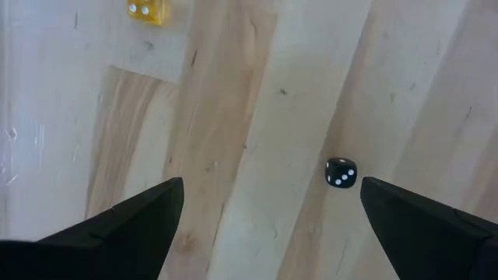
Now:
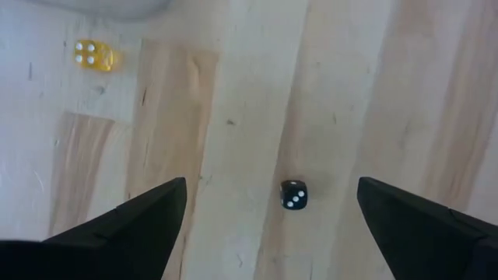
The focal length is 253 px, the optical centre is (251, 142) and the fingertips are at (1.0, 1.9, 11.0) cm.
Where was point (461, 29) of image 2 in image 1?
out of view
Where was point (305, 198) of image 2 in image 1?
[354, 177]
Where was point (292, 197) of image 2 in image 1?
[341, 176]
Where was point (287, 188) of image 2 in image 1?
[336, 165]
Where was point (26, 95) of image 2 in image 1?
[72, 45]
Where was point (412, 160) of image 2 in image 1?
[467, 149]
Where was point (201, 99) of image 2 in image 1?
[254, 65]
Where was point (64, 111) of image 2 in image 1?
[110, 65]
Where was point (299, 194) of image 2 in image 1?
[348, 172]
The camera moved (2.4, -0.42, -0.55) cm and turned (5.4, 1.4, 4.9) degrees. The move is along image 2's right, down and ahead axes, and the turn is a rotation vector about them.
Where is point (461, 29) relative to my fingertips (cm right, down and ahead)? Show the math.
In image 1: out of view, so can't triangulate
Depth ≈ 14.1 cm
Right of the camera ≈ 11.9 cm
Down from the camera ≈ -6.3 cm
From the fingertips = (right, down, depth) − fingertips = (11.9, -6.3, 14.1) − (1.0, 1.9, 11.0) = (10.9, -8.2, 3.1) cm
If I closed now, would that point be between the fingertips? no
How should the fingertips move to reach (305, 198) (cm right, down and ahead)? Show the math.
In image 1: (354, 177)
Lens distortion: small
Corrected for the turn = (354, 177) rotated by (-5.4, -1.4, -4.9) degrees = (352, 192)
Disparity in x = 352 − 305 = 47 px
Pixels from centre = 352 − 251 = 101 px
Depth = (focal length × move right − pixels from centre × move ahead) ÷ disparity = (253 × 2.4 − 101 × (-0.55)) ÷ 47 = (607.2 − (-55.55)) ÷ 47 = 662.75 ÷ 47 = 14.1 cm
Right of the camera = (x − centre x) × depth ÷ focal length = (305 − 251) × 14.1 ÷ 253 = 3.0 cm
Down from the camera = (y − centre y) × depth ÷ focal length = (198 − 142) × 14.1 ÷ 253 = 3.1 cm
From the fingertips = (right, down, depth) − fingertips = (3.0, 3.1, 14.1) − (1.0, 1.9, 11.0) = (2.0, 1.2, 3.1) cm
If I closed now, would that point be between the fingertips? no
